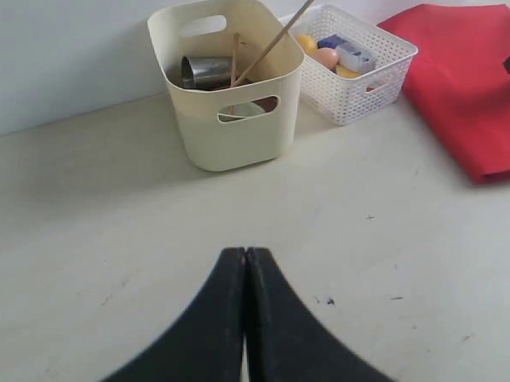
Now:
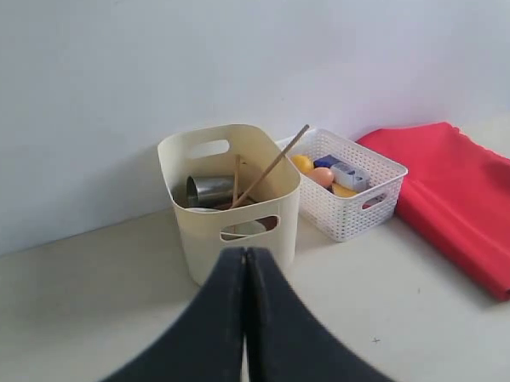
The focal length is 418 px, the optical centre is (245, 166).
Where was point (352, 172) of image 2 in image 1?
[359, 53]
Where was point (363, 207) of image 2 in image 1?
[368, 89]
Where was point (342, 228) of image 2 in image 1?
[344, 111]
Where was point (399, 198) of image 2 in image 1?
[406, 80]
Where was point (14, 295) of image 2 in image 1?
[14, 175]
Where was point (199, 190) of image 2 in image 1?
[195, 71]
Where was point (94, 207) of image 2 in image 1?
[86, 88]
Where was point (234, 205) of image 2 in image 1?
[232, 86]
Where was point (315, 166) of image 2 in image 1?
[319, 46]
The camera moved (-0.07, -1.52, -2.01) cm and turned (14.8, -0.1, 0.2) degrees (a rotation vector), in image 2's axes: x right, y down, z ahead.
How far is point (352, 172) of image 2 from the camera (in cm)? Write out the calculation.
Same point in image 1: (359, 53)
Lens distortion: small
Without the rotation = (359, 53) rotated by (-14.8, 0.1, -0.2) degrees = (356, 163)
Parallax in y = 163 − 172 = -9 px, too small to triangulate
Estimated depth ≈ 74.4 cm
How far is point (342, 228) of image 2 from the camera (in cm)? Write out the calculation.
Same point in image 1: (344, 111)
Lens distortion: small
Without the rotation = (344, 111) rotated by (-14.8, 0.1, -0.2) degrees = (345, 219)
Parallax in y = 219 − 228 = -9 px, too small to triangulate
Estimated depth ≈ 64.1 cm
